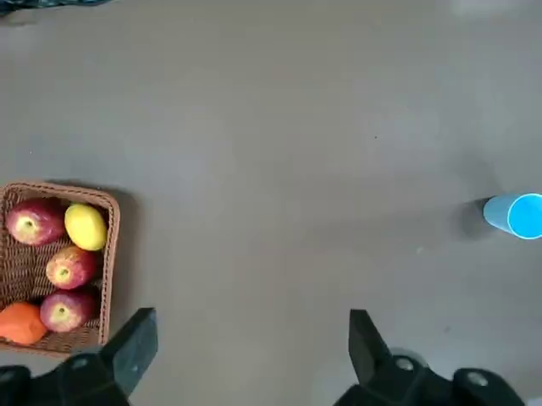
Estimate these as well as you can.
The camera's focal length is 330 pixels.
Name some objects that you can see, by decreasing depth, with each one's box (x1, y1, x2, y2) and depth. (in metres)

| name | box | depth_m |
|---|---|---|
| brown wicker basket | [0, 182, 120, 356] | 0.586 |
| red apple | [40, 290, 97, 332] | 0.548 |
| red apple | [46, 246, 97, 290] | 0.541 |
| blue cup | [484, 193, 542, 239] | 0.534 |
| red apple | [6, 198, 65, 246] | 0.525 |
| yellow lemon | [64, 204, 107, 251] | 0.525 |

